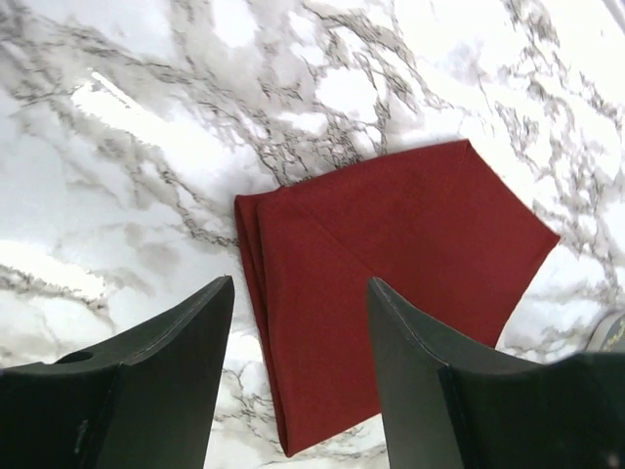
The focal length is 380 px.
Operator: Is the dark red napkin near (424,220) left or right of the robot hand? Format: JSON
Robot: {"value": "right"}
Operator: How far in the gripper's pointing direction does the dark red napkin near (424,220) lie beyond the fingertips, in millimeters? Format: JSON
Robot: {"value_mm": 157}
